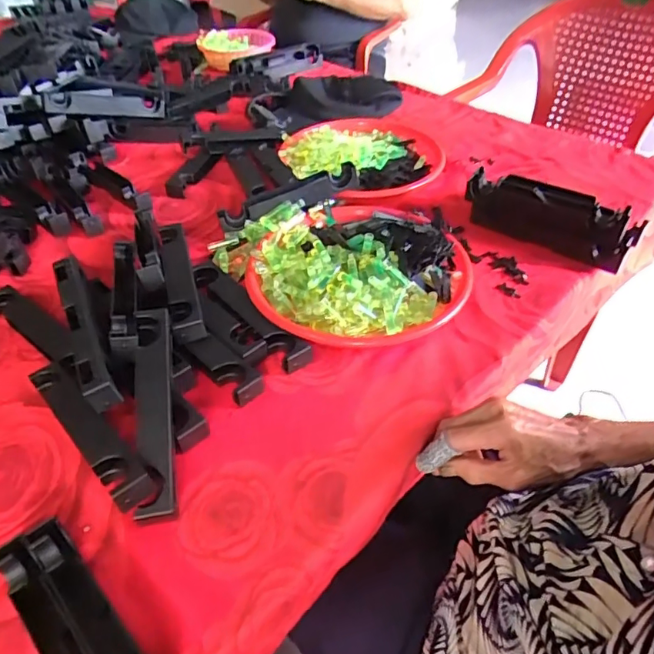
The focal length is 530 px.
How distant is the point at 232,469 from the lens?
18.09 inches

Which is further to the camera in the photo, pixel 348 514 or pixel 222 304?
pixel 222 304

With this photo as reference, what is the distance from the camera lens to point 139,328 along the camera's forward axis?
1.680 feet

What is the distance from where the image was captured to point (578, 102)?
1293 mm

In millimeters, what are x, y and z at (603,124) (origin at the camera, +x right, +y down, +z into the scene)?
(680, -499, 1299)

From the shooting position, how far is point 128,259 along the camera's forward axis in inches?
23.99

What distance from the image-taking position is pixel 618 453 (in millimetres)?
431

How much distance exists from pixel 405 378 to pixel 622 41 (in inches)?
49.89

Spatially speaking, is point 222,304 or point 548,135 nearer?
point 222,304

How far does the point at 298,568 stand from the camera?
1.297 feet

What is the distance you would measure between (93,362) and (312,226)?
350 mm

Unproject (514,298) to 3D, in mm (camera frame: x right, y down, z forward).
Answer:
(219, -33, 617)

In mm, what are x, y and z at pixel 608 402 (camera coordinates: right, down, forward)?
(547, 148, 1028)

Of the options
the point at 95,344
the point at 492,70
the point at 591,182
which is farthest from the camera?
the point at 492,70

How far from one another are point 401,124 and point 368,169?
242mm

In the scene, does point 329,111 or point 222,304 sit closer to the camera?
point 222,304

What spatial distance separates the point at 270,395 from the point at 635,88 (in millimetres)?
1333

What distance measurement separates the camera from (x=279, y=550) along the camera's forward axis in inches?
15.92

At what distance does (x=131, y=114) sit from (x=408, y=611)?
0.893 m

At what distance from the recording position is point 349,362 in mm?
546

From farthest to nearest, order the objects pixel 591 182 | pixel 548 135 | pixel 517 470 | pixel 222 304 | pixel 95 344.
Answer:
pixel 548 135
pixel 591 182
pixel 222 304
pixel 95 344
pixel 517 470

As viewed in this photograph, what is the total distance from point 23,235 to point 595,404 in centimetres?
102.0

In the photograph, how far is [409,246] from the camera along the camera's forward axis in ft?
1.948
